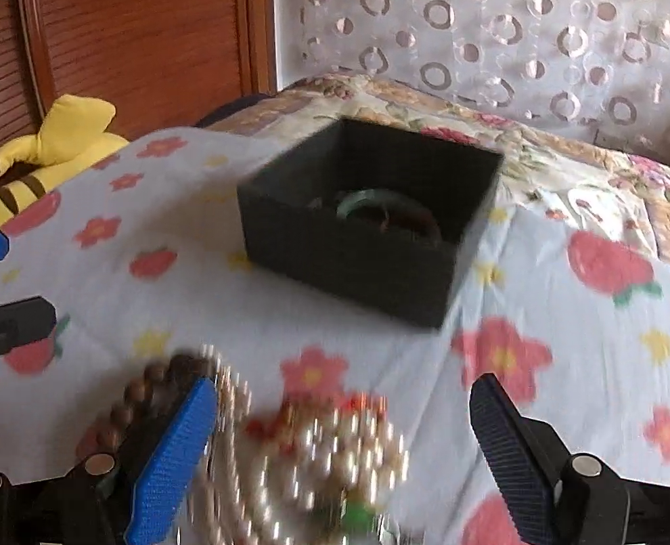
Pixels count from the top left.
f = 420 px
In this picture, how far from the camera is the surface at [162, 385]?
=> About 166 mm.
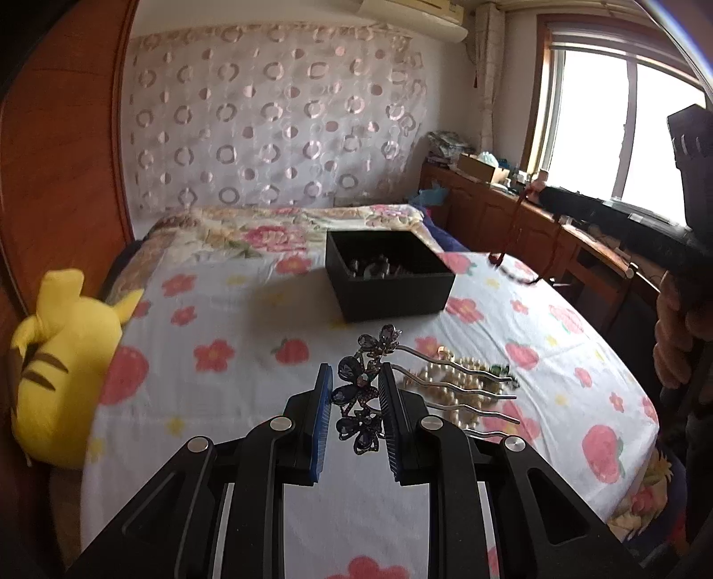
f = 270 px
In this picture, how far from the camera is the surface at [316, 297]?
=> About 333 mm.
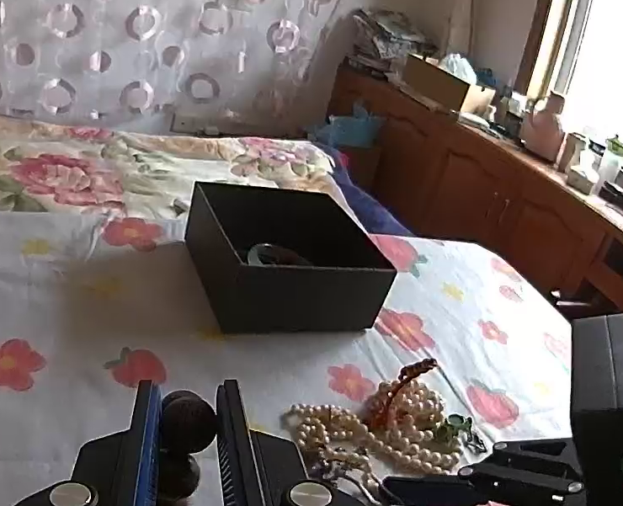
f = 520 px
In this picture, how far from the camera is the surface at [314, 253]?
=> About 477 mm.
